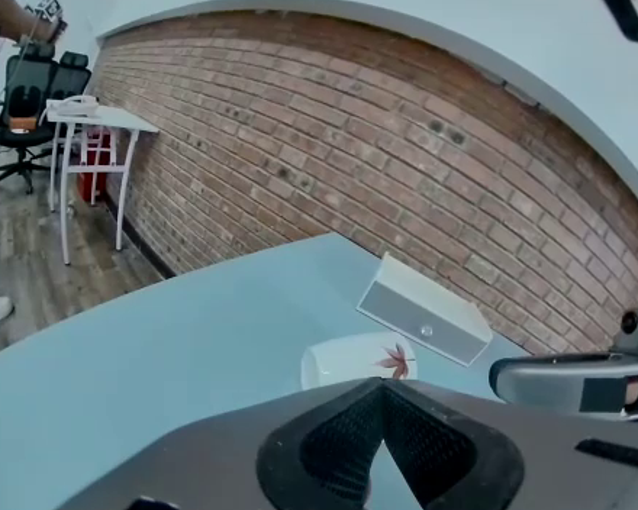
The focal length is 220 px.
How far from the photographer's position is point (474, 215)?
51.4 cm

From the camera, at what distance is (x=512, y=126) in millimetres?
421

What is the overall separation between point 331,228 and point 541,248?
0.664 meters

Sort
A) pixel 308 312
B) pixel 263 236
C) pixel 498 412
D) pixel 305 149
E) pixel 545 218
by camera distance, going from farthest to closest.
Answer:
pixel 263 236
pixel 305 149
pixel 545 218
pixel 308 312
pixel 498 412

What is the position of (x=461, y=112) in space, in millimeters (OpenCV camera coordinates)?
(377, -424, 481)

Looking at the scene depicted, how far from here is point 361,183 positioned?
0.647m

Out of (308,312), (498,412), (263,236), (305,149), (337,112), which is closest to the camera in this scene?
(498,412)

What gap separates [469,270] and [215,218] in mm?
986

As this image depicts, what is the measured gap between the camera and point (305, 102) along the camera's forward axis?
0.682 meters

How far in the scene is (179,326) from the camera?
0.678ft

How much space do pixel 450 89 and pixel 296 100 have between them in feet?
1.614

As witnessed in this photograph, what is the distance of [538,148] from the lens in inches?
15.51

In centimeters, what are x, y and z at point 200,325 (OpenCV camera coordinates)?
(-12.6, 7.0, 22.0)

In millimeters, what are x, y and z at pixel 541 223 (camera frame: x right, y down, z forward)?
(623, -110, 422)

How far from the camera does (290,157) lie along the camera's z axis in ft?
2.414

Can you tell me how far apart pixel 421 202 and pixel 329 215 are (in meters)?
0.288

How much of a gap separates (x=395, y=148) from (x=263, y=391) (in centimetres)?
65.3

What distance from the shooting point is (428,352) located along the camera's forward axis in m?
0.314

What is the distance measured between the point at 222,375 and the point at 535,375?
0.235 metres

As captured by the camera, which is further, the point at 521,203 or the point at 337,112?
the point at 337,112

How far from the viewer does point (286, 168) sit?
0.750 metres

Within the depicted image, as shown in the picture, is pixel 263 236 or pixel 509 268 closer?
pixel 509 268

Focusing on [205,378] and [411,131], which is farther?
[411,131]
